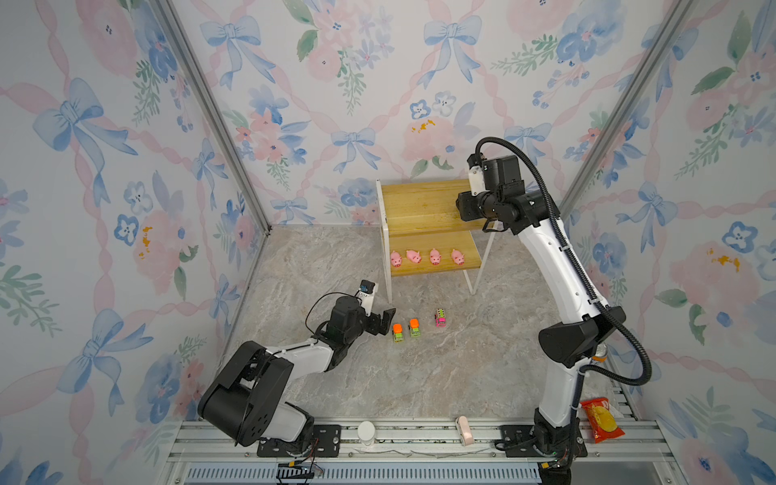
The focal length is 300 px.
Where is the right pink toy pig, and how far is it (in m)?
(457, 257), 0.897 m
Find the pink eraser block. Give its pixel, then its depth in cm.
(463, 422), 75.6 cm
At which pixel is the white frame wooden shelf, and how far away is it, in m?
(424, 233), 0.768 m
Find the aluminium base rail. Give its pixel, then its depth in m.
(599, 453), 0.740 m
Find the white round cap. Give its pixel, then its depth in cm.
(366, 430), 70.6 cm
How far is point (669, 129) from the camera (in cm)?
78.1
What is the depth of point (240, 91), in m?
0.857
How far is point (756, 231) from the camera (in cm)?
55.8
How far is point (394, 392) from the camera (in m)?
0.835
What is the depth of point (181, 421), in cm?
78.3
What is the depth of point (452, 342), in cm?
92.2
